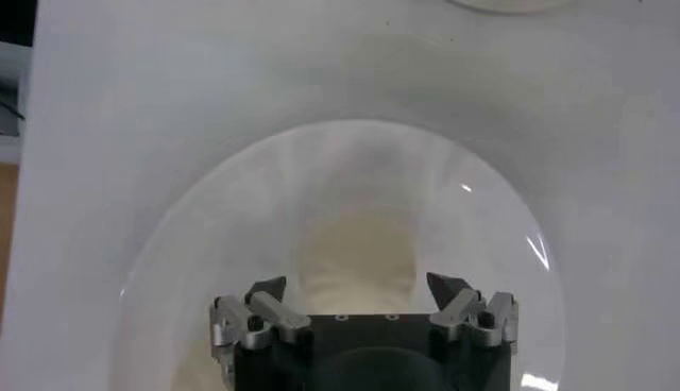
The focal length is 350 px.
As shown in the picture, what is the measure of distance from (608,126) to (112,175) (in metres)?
0.379

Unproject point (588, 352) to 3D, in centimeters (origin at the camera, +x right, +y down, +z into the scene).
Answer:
(21.1, 12.9, 29.7)

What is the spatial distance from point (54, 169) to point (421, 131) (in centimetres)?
23.2

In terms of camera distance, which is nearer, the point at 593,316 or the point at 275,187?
the point at 275,187

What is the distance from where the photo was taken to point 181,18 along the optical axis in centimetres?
22.3

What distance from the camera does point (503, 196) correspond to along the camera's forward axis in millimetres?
250

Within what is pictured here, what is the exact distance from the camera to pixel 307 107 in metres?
0.241

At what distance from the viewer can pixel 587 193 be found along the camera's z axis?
29.0 cm

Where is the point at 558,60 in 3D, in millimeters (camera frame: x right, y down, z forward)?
(174, -114, 279)

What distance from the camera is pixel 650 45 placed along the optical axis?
0.972 feet

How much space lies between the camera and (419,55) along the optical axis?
0.256m

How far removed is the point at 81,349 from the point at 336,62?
25.1 centimetres

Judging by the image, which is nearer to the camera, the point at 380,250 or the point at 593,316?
the point at 380,250

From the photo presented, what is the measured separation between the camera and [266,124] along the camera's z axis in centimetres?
23.6

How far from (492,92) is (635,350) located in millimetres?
262

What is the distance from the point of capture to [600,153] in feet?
0.954

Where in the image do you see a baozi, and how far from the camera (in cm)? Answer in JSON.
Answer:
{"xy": [356, 250], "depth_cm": 24.6}

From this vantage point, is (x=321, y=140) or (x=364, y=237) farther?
(x=364, y=237)

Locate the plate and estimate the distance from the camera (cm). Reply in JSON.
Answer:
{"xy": [203, 255], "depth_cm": 21.9}
